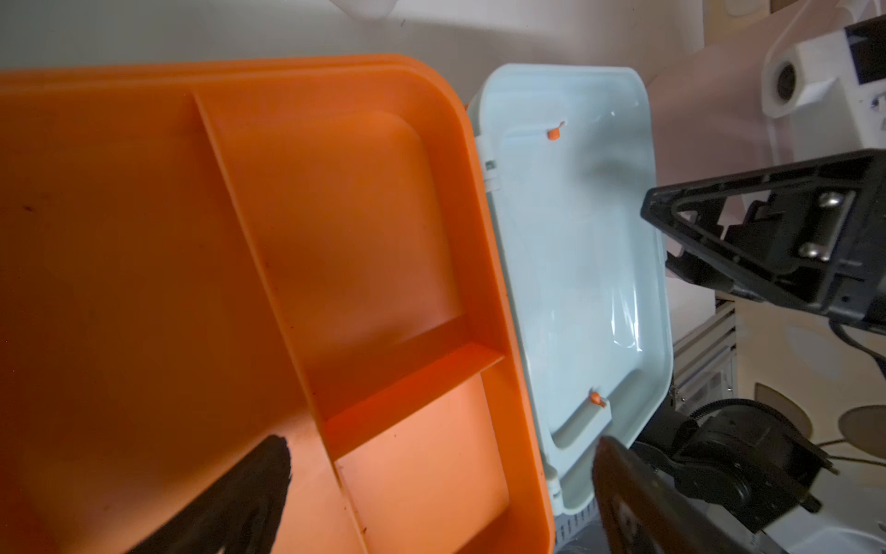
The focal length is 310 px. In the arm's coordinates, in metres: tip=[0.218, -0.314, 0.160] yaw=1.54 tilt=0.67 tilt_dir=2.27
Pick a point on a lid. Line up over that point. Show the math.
Lid: pixel (561, 122)
Spot straight below the gripper: (384, 390)
Error right in the image: about 0.112 m
Error up in the image: about 0.134 m
Image right, in the arm's axes = (cos(yaw), sin(yaw)) = (cos(1.54), sin(1.54)) = (0.031, 1.000)
Image up, in the arm's axes = (-sin(yaw), cos(yaw)) = (-1.000, 0.031)
Move = error right * image right + error up * image up = 0.112 * (0.031, 1.000) + 0.134 * (-1.000, 0.031) = (-0.131, 0.116) m
New position = tip + move = (0.218, -0.314) + (-0.131, 0.116) = (0.087, -0.198) m
Distance to move = sqrt((-0.131)^2 + 0.116^2) = 0.175 m
Lined up before the move (within 0.02 m)? 0.175 >= 0.02, so no
